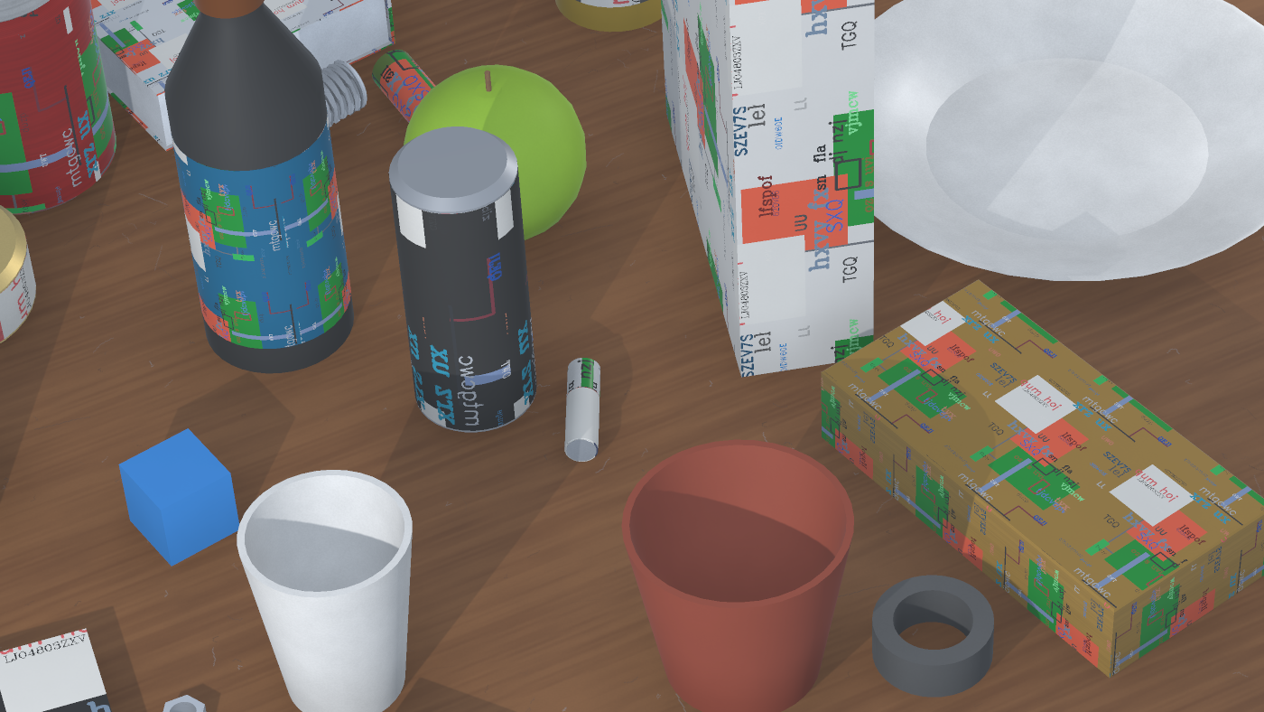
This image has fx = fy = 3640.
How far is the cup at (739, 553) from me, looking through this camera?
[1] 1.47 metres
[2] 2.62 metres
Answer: [1]
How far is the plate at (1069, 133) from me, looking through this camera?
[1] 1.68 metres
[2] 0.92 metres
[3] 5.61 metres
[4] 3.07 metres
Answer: [1]
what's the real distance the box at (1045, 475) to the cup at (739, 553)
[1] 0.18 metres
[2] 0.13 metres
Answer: [2]
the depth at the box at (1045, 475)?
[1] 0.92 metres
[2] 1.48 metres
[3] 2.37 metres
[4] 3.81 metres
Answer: [2]
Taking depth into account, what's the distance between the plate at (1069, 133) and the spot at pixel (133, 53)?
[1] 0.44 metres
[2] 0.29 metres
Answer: [1]
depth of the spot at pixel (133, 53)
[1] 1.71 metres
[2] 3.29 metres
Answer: [1]
